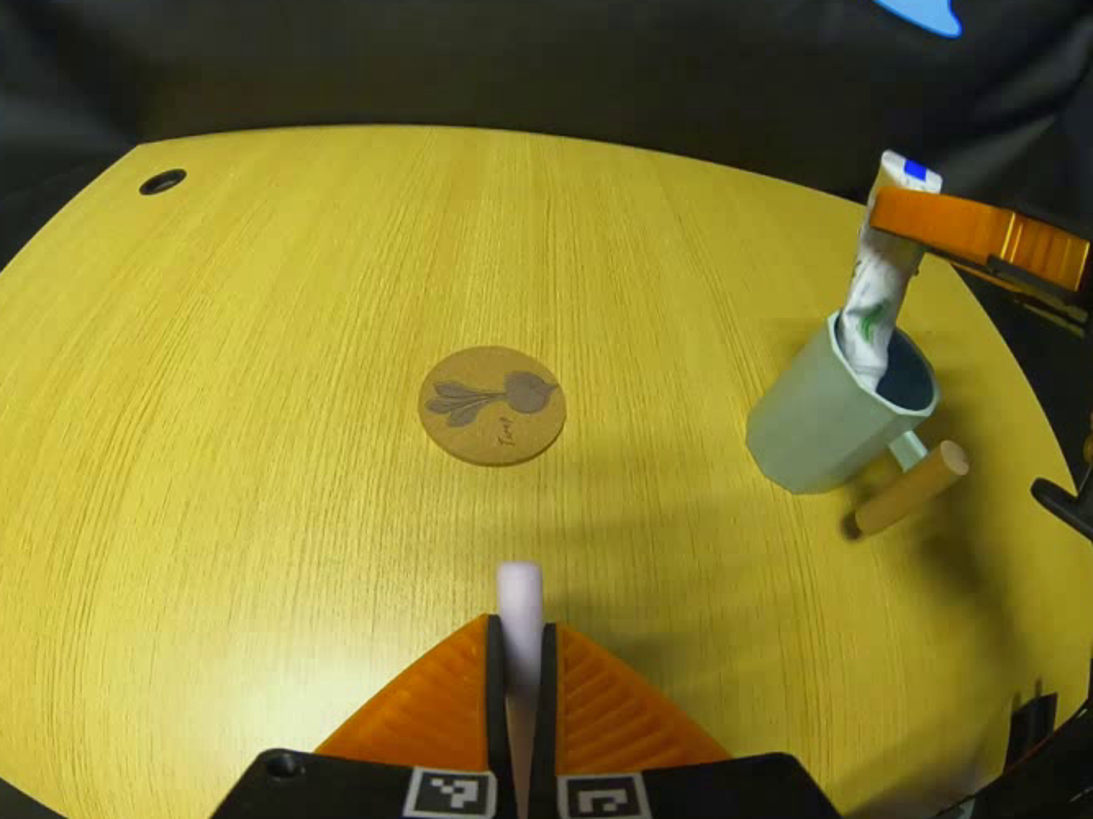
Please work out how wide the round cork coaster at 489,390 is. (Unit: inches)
3.6 in.
